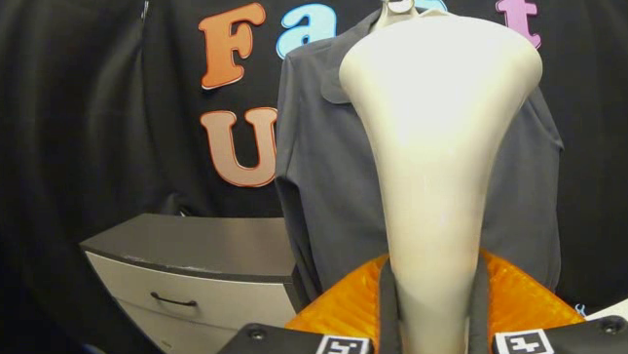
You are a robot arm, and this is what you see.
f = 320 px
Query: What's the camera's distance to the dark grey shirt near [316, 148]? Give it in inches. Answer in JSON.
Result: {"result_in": 18.6}
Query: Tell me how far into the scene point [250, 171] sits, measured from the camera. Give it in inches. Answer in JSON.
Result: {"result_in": 48.2}
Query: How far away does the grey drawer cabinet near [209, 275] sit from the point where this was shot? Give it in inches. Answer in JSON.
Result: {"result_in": 20.2}
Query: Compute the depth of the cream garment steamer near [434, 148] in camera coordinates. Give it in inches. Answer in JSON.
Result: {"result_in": 4.3}
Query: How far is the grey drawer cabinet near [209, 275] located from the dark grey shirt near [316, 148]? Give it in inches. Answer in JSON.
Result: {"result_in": 12.4}
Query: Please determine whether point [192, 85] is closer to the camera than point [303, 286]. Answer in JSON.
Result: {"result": false}
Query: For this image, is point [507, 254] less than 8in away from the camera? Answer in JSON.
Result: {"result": false}
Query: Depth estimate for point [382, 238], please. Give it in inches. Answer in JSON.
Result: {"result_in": 18.7}
